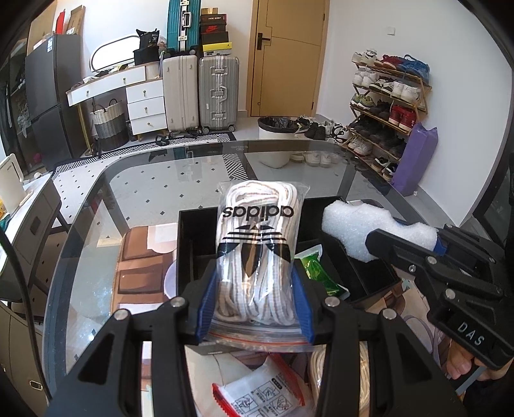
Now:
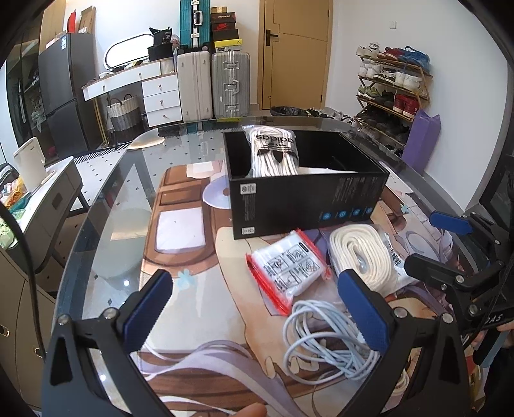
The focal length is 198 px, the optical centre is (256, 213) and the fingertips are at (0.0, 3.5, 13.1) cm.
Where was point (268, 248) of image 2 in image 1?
[237, 383]
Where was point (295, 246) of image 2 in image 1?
[267, 383]
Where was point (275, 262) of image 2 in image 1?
[243, 401]
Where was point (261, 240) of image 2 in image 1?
[231, 357]
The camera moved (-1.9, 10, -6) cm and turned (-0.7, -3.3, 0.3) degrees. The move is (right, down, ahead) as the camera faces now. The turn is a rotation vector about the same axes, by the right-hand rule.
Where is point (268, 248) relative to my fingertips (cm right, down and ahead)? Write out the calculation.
Match in image 1: (237, 383)
Lens distortion: too large to triangulate
Depth by eye ≈ 17.1 cm
Right of the camera = (x - centre x) * depth / focal length = (268 - 256) * 17.1 / 198 = 1.0 cm
Down from the camera = (y - centre y) * depth / focal length = (248 - 213) * 17.1 / 198 = 3.0 cm
From the fingertips = (right, down, depth) - fingertips = (1.0, 3.0, 17.1) - (0.0, 3.5, 13.1) = (1.0, -0.5, 4.0) cm
Between the fingers? no
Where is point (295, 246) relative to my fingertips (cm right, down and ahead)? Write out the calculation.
Match in image 1: (267, 383)
Lens distortion: too large to triangulate
Depth by eye ≈ 17.0 cm
Right of the camera = (x - centre x) * depth / focal length = (295 - 256) * 17.0 / 198 = 3.3 cm
Down from the camera = (y - centre y) * depth / focal length = (246 - 213) * 17.0 / 198 = 2.8 cm
From the fingertips = (right, down, depth) - fingertips = (3.3, 2.8, 17.0) - (0.0, 3.5, 13.1) = (3.3, -0.7, 3.9) cm
Between the fingers? no
